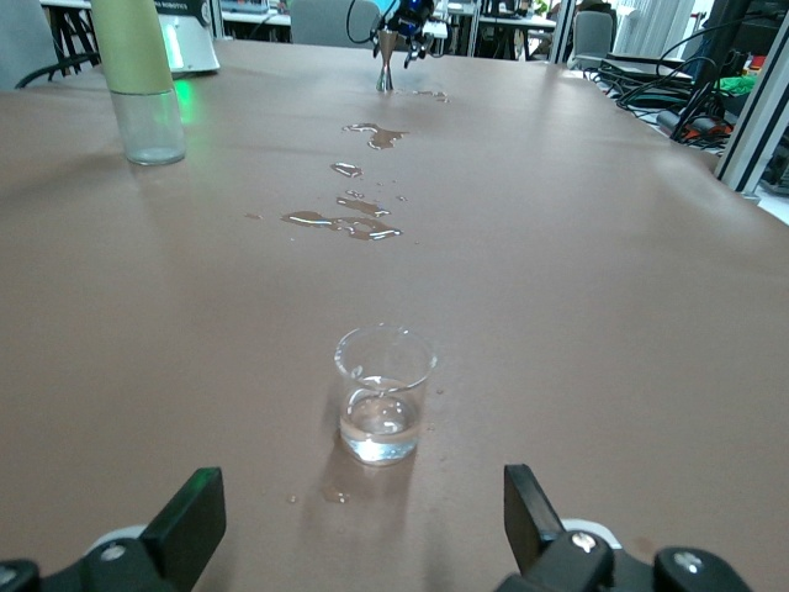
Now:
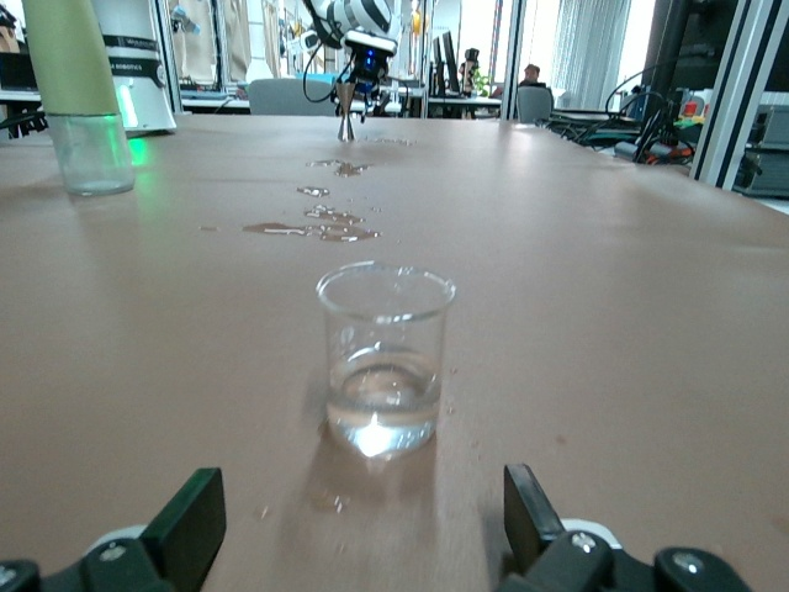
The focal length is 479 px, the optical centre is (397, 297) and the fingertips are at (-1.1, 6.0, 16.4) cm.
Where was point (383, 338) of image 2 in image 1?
[384, 375]
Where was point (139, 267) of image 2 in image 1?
[196, 261]
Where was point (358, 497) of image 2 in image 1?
[356, 493]
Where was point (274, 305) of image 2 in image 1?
[306, 312]
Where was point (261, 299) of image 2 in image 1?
[296, 304]
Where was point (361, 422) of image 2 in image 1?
[361, 438]
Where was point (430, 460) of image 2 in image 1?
[409, 469]
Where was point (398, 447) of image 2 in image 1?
[388, 457]
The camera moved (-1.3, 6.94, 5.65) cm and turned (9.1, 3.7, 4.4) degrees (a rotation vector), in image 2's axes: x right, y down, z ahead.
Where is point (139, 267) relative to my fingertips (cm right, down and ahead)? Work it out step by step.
Same point in image 1: (196, 261)
Lens distortion: small
Without the rotation = (196, 261) rotated by (-9.1, -3.7, -4.4) degrees = (158, 355)
Disparity in y = 355 - 267 = 88 px
Pixels from centre = 355 - 297 = 58 px
Depth = (focal length · move down - pixels from centre · move ahead) / disparity = (479 · 6.94 - 58 · 5.65) / 88 = (3324.26 - 327.7) / 88 = 2996.56 / 88 = 34.1 cm
Right of the camera ≈ -18.6 cm
Down from the camera ≈ -2.2 cm
From the fingertips = (right, down, depth) - fingertips = (-18.6, -2.2, 34.1) - (-1.1, 6.0, 16.4) = (-17.5, -8.2, 17.7) cm
Is that point where the fingertips would close? no
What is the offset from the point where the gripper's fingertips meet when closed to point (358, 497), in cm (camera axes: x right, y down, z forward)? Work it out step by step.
Same point in image 1: (356, 493)
Lens distortion: small
Without the rotation = (356, 493) rotated by (-9.1, -3.7, -4.4) degrees = (339, 595)
Disparity in y = 595 - 497 = 98 px
Pixels from centre = 595 - 297 = 298 px
Depth = (focal length · move down - pixels from centre · move ahead) / disparity = (479 · 6.94 - 298 · 5.65) / 98 = (3324.26 - 1683.7) / 98 = 1640.56 / 98 = 16.7 cm
Right of the camera = (x - centre x) · depth / focal length = (358 - 397) · 16.7 / 479 = -1.4 cm
Down from the camera = (y - centre y) · depth / focal length = (497 - 297) · 16.7 / 479 = 7.0 cm
From the fingertips = (right, down, depth) - fingertips = (-1.4, 7.0, 16.7) - (-1.1, 6.0, 16.4) = (-0.3, 1.0, 0.3) cm
Is that point where the fingertips would close? maybe
